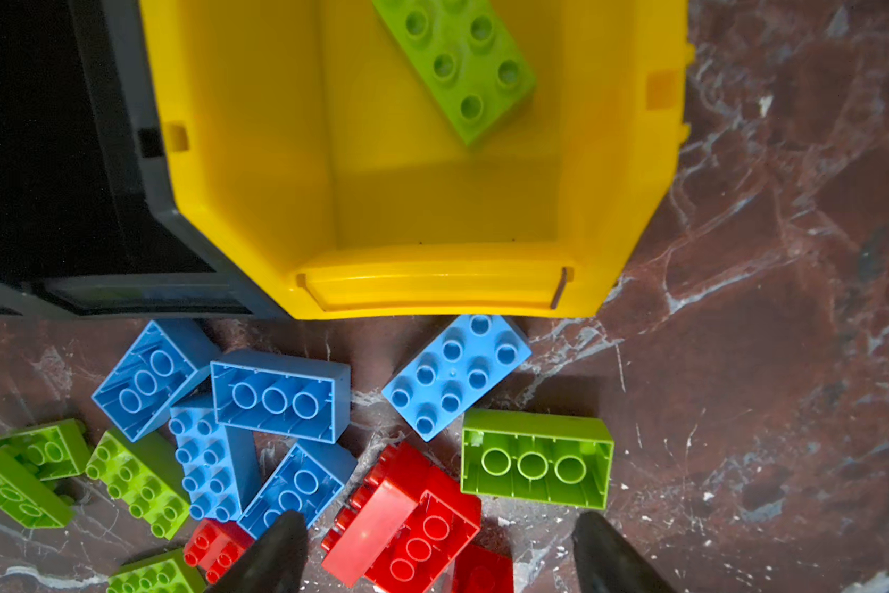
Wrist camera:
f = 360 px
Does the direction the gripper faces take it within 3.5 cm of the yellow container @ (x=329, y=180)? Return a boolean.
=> False
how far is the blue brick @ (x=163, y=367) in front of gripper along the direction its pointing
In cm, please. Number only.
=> 9.3
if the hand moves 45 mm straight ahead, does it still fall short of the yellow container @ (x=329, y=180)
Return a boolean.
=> True
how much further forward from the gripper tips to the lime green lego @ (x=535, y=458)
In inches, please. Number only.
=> 2.4
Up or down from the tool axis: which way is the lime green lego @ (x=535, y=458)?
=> down
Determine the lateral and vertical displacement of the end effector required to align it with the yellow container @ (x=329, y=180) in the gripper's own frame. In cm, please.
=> 5.0 left, then 6.8 up
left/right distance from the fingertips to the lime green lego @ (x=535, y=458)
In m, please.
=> 0.045 right
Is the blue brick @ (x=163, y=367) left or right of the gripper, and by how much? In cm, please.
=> 14.3 left
